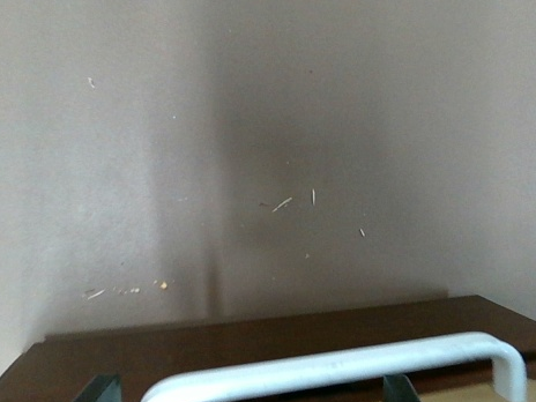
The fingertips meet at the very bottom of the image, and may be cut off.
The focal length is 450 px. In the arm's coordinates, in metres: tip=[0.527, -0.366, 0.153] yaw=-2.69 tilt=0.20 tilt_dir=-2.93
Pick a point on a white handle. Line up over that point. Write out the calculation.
White handle: pixel (199, 388)
Spot straight below the gripper: (251, 380)
Offset right in the image ≈ -0.020 m
Offset up in the image ≈ -0.002 m
Image right, in the arm's axes = (cos(yaw), sin(yaw)) = (cos(-2.69), sin(-2.69)) = (-0.900, -0.436)
Image up, in the arm's axes = (-sin(yaw), cos(yaw)) = (0.436, -0.900)
Move = offset right × image right + offset up × image up = -0.020 × (-0.900, -0.436) + (-0.002) × (0.436, -0.900) = (0.017, 0.011) m
New position = tip + move = (0.527, -0.366) + (0.017, 0.011) = (0.544, -0.355) m
Distance to move = √(0.017² + 0.011²) = 0.02025 m
Lined up before moving (within 0.02 m)? 0.02025 ≥ 0.02, so no
